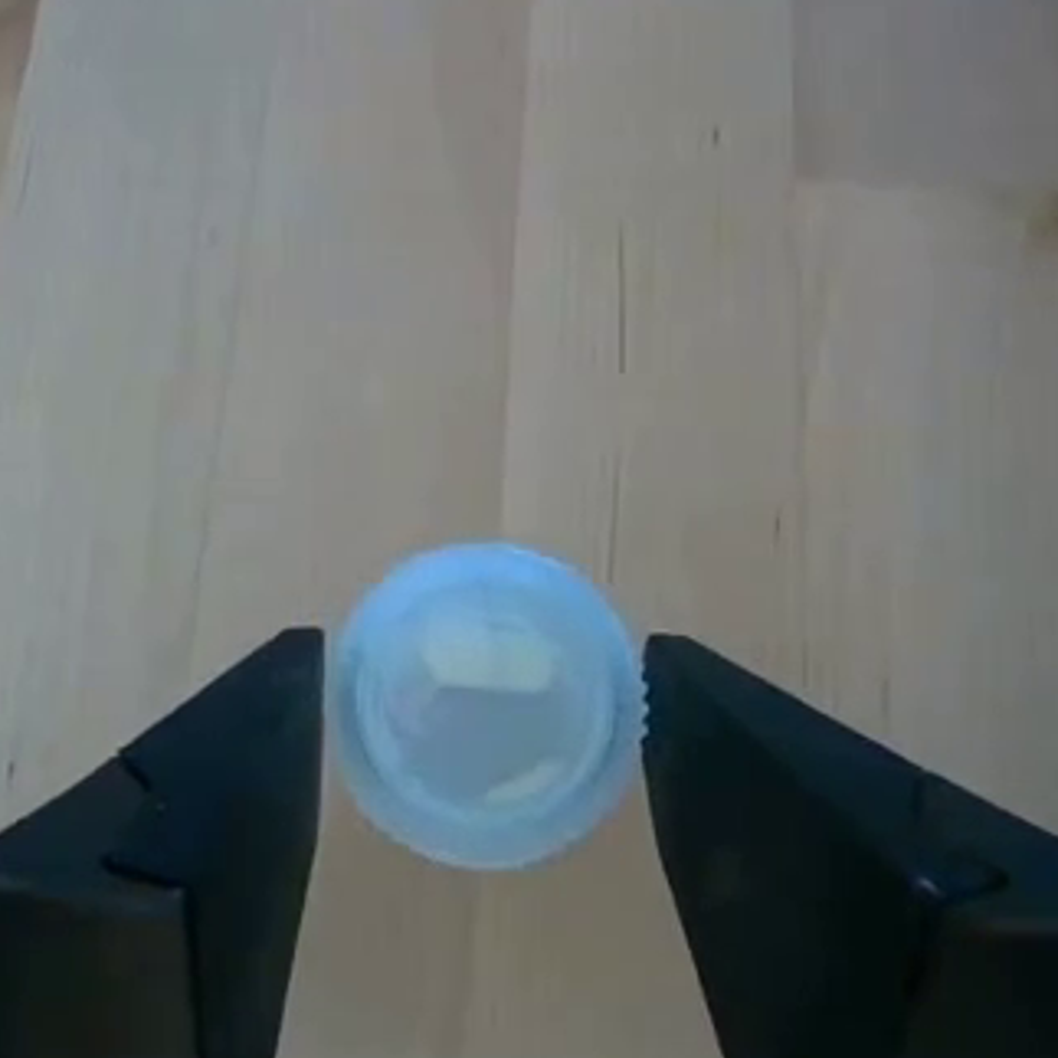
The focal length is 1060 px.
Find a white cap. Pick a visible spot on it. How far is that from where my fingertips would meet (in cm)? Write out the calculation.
Where the fingertips would meet: pixel (491, 685), depth ≈ 11.0 cm
White cap: pixel (489, 682), depth ≈ 10.3 cm
Forward = object depth - fingertip depth = 10.3 - 11.0 = -0.7 cm
Right of the fingertips ≈ -0.1 cm
Down from the fingertips ≈ -0.1 cm
Straight-line distance = sqrt(forward^2 + right^2 + down^2) = sqrt((-0.7)^2 + (-0.1)^2 + (-0.1)^2) = 0.7 cm
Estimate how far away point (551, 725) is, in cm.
10.3
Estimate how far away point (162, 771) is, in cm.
7.2
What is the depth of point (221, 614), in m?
0.168
